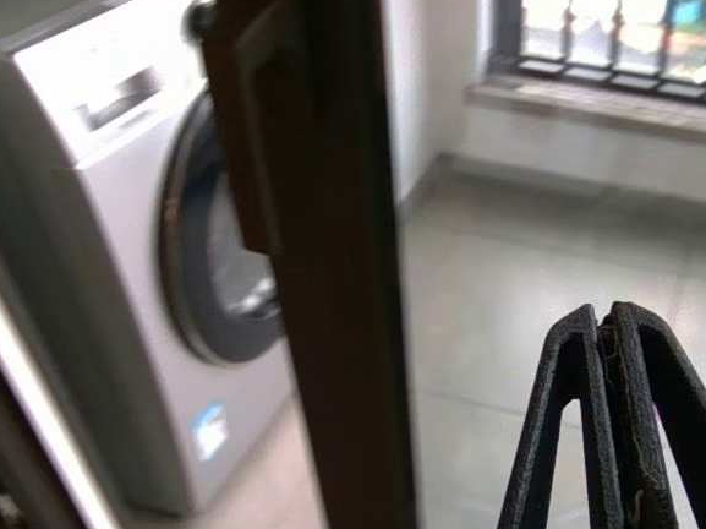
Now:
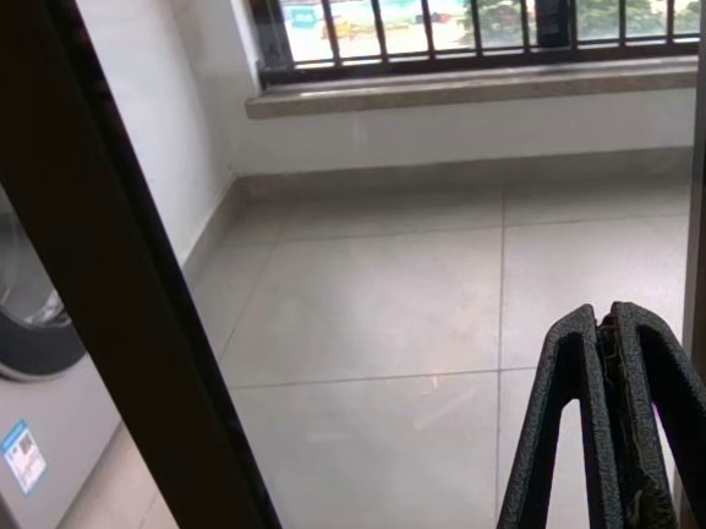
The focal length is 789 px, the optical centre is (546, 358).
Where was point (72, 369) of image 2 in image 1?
[261, 357]
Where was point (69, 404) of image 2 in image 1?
[252, 386]
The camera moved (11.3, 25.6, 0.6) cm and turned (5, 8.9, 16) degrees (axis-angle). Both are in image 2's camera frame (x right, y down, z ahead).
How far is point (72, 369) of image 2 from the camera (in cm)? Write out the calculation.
In image 1: (261, 357)
Lens distortion: small
With the camera's turn undone = (261, 357) rotated by (-5, -8.9, -16) degrees = (133, 531)
Shift in y = 531 - 369 = 162 px
Pixels from centre = 531 - 358 = 173 px
Depth = (focal length * move down - pixels from centre * move ahead) / shift = (789 * 25.6 - 173 * 0.6) / 162 = (20198.4 - 103.8) / 162 = 20094.6 / 162 = 124.0 cm
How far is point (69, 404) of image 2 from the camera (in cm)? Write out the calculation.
In image 1: (252, 386)
Lens distortion: small
With the camera's turn undone = (252, 386) rotated by (-5, -8.9, -16) degrees = (131, 564)
Shift in y = 564 - 404 = 160 px
Pixels from centre = 564 - 358 = 206 px
Depth = (focal length * move down - pixels from centre * move ahead) / shift = (789 * 25.6 - 206 * 0.6) / 160 = (20198.4 - 123.6) / 160 = 20074.8 / 160 = 125.5 cm
